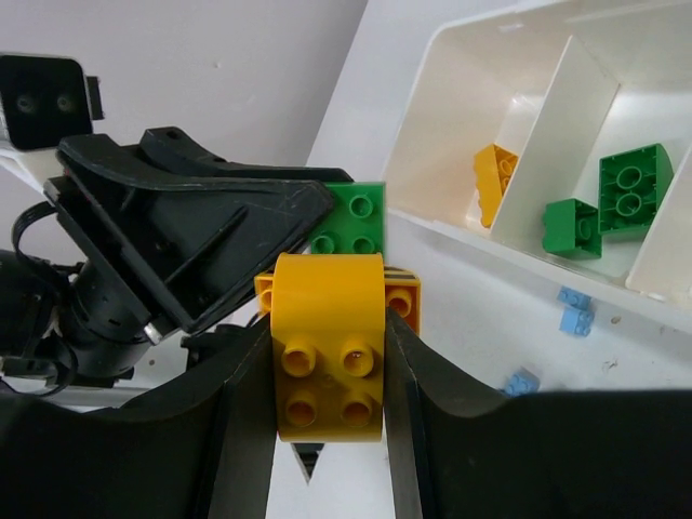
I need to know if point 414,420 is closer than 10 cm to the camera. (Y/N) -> Y
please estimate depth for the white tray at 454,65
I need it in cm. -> 32.2 cm
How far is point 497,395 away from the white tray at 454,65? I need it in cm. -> 30.7 cm
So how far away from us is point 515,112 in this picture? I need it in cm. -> 34.9 cm
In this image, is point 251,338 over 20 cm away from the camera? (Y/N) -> N
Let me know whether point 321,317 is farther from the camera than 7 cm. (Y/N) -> Y
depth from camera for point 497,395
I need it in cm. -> 7.4 cm
